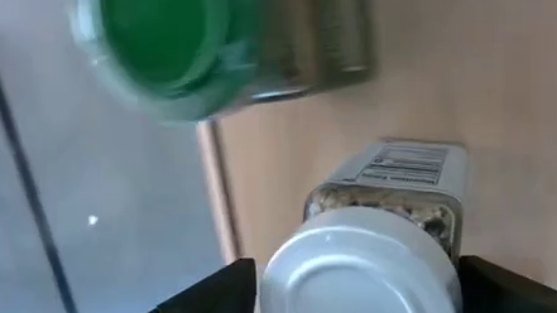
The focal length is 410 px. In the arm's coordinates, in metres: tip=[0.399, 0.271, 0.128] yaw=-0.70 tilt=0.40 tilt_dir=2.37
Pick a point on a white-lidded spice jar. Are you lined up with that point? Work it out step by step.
White-lidded spice jar: pixel (356, 307)
Going straight down, the gripper lands at: (360, 274)
Gap right in the picture ≈ 0.008 m
Gap up in the picture ≈ 0.006 m (measured parallel to the ground, though from here the point appears below the landing spot)
Picture right, in the arm's axes = (cos(yaw), sin(yaw)) = (cos(-0.70), sin(-0.70)) = (0.765, -0.644)
Picture up, in the arm's axes = (-sin(yaw), cos(yaw)) = (0.644, 0.765)
Move = gap right · picture right + gap up · picture up = 0.008 · (0.765, -0.644) + 0.006 · (0.644, 0.765) = (0.010, -0.001) m
Goal = tip + move = (0.399, 0.271) + (0.010, -0.001) = (0.409, 0.270) m
Distance to move = √(0.010² + (-0.001)²) = 0.010 m
Lined up (within 0.02 m)? 0.010 < 0.02, so yes
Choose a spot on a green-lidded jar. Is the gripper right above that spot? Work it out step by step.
Green-lidded jar: pixel (168, 29)
Going straight down, the gripper lands at: (360, 274)
Gap right in the picture ≈ -0.030 m
Gap up in the picture ≈ 0.060 m
Picture right, in the arm's axes = (cos(yaw), sin(yaw)) = (cos(-0.70), sin(-0.70)) = (0.765, -0.644)
Picture up, in the arm's axes = (-sin(yaw), cos(yaw)) = (0.644, 0.765)
Move = gap right · picture right + gap up · picture up = -0.030 · (0.765, -0.644) + 0.060 · (0.644, 0.765) = (0.016, 0.065) m
Goal = tip + move = (0.399, 0.271) + (0.016, 0.065) = (0.415, 0.336) m
Distance to move = √(0.016² + 0.065²) = 0.067 m
Lined up (within 0.02 m)? 0.067 ≥ 0.02, so no
